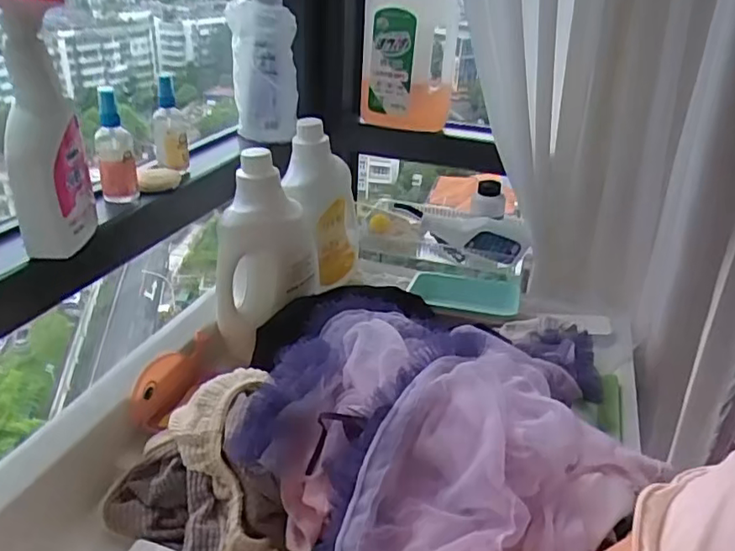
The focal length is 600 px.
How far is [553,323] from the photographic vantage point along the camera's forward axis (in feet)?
2.851

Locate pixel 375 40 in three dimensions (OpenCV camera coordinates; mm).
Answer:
(13, -401, 1025)

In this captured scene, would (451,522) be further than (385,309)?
No

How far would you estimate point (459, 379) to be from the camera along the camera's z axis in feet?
1.806

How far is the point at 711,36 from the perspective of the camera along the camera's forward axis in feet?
2.434

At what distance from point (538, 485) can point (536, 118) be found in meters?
0.731

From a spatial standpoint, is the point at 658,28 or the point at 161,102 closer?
the point at 161,102

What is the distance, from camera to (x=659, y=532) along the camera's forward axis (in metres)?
0.356

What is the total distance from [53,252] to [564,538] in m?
0.538

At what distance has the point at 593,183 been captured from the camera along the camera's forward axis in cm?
102.1

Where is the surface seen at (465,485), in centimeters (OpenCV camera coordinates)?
(8.1, 17.3, 49.3)

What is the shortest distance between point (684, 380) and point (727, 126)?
1.406 ft

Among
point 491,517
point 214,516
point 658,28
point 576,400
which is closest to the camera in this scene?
point 491,517

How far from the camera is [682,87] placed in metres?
0.854

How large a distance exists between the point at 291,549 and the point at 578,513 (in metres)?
0.265

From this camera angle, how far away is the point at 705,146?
80.4cm

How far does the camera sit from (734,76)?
2.454ft

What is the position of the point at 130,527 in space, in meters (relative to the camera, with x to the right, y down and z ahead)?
(-0.244, 0.259, 0.620)

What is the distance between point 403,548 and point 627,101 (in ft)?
2.449

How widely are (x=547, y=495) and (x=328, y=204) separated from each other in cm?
63.1

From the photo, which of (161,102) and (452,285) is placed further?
(452,285)

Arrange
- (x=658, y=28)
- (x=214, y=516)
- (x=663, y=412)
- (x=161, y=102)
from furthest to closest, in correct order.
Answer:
(x=663, y=412), (x=658, y=28), (x=161, y=102), (x=214, y=516)

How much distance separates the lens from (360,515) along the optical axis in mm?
495
